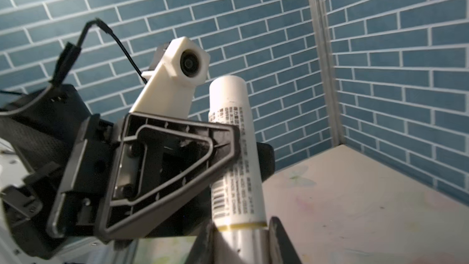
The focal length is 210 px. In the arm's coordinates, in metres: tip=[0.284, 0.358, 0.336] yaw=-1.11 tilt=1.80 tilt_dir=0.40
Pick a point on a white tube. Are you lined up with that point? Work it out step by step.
White tube: at (249, 182)
Where the gripper would land if lowered vertically: (236, 229)
Error right in the image ≈ 0.009 m
Error up in the image ≈ 0.008 m
Image right, in the arm's axes = (cos(yaw), sin(yaw)) = (cos(-1.11), sin(-1.11)) = (0.445, -0.896)
Image up, in the arm's axes = (-sin(yaw), cos(yaw)) = (0.896, 0.445)
Move = error right × image right + error up × image up = 0.009 × (0.445, -0.896) + 0.008 × (0.896, 0.445) = (0.011, -0.005) m
New position = tip + move = (0.284, 0.358) + (0.011, -0.005) = (0.295, 0.353) m
Distance to move = √(0.011² + (-0.005)²) = 0.012 m
Lined up (within 0.02 m)? 0.012 < 0.02, so yes
